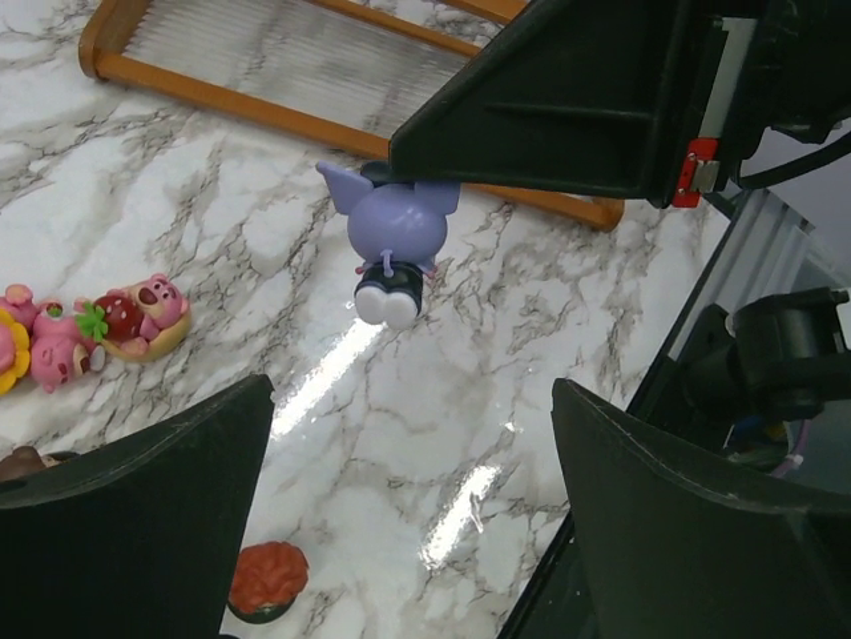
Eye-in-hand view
What side-to-side motion aligns the claw with the purple figurine near (396,218) in inches?
Left: 0.2 in.
How far should the end effector advance along its axis to be level with the purple figurine near (396,218) in inches?
2.4 in.
Please say distance from gripper finger tip until the pink pig toy near (63,356). Measure in inches.
11.2 in.
Estimate the straight-line distance from the gripper tips to the brown-haired figurine near (270,578). Measure in inches.
8.1 in.
